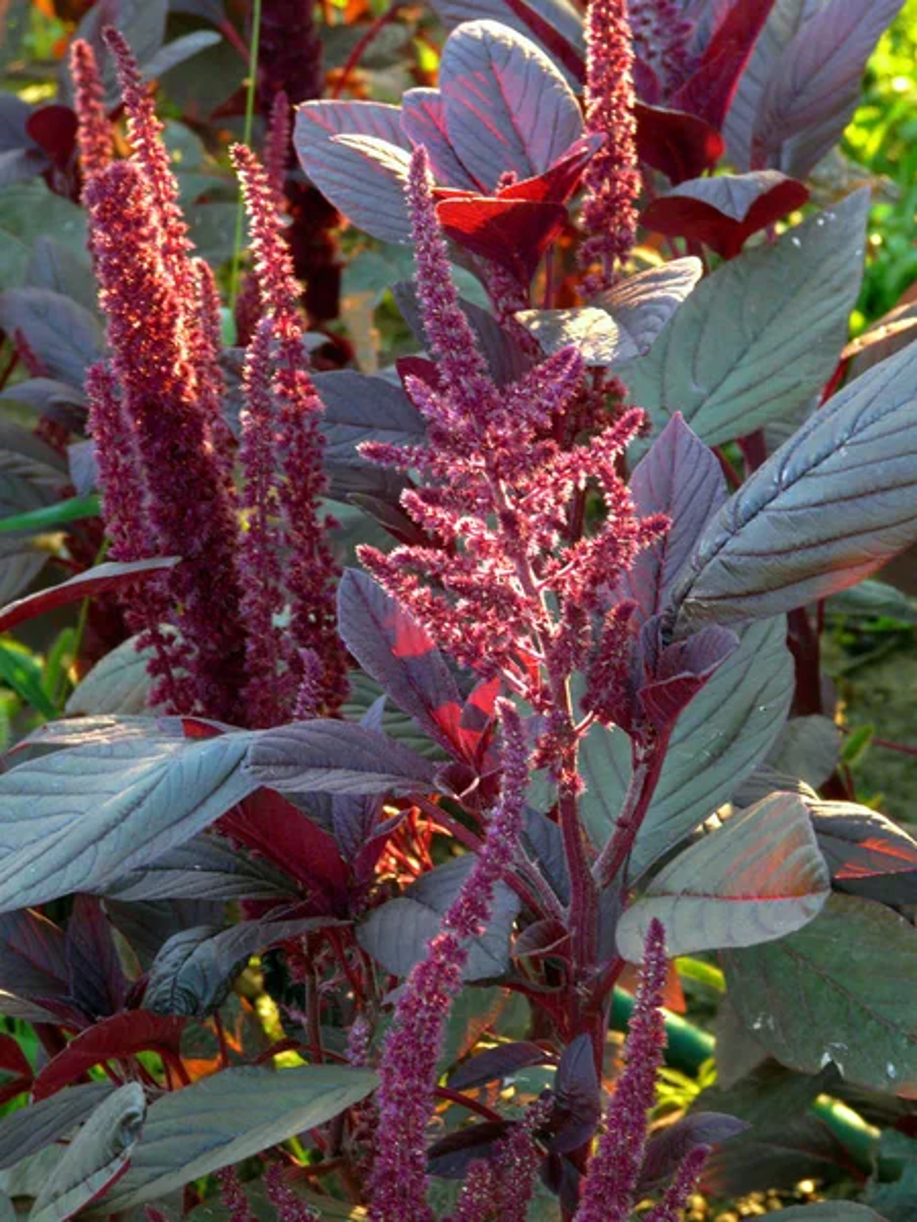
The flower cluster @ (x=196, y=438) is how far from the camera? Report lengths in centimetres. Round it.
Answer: 110 cm.
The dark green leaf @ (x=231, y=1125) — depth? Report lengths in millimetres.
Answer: 959 mm.
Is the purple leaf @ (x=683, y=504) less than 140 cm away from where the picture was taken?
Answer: Yep.
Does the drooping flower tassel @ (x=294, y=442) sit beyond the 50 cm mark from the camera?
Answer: Yep.
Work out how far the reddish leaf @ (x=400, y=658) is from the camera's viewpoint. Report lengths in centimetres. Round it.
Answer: 103 cm.
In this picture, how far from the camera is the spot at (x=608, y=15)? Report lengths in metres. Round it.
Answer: 1.11 m.
